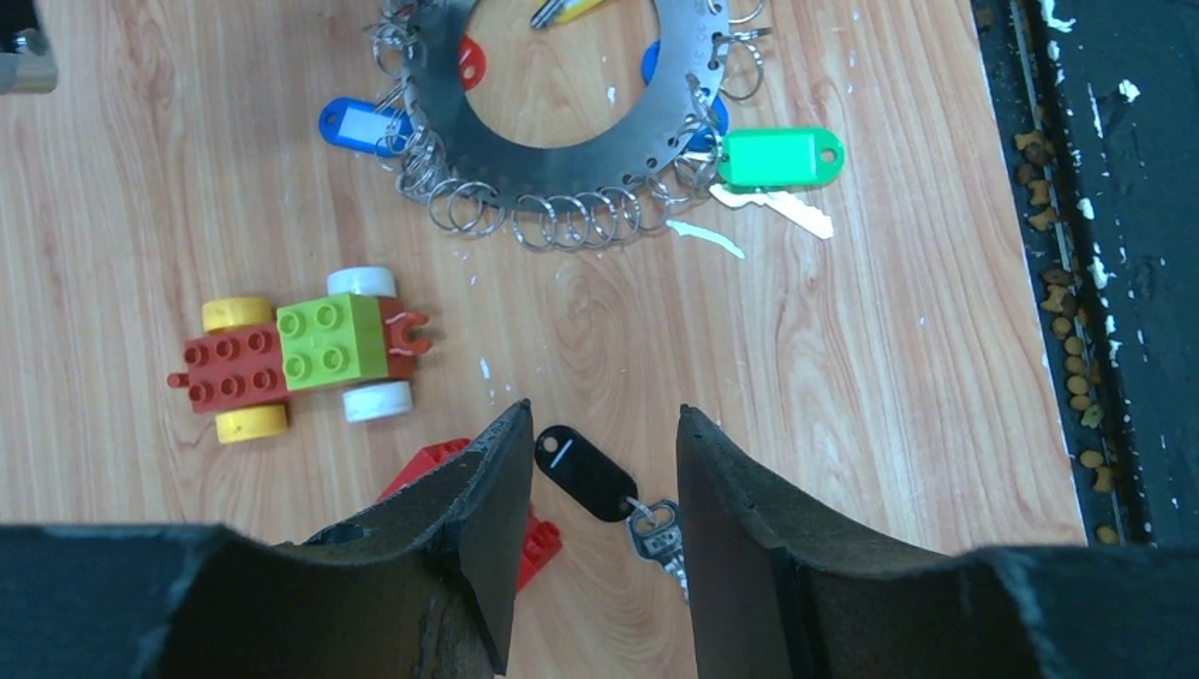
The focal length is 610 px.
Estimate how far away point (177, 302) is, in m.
0.297
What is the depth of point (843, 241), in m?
0.231
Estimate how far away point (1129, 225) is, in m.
0.212
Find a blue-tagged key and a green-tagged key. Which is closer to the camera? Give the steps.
Blue-tagged key: at (355, 126), depth ≈ 27.4 cm
Green-tagged key: at (785, 156), depth ≈ 23.2 cm
Comparison: 23.2 < 27.4
Closer to the camera: green-tagged key
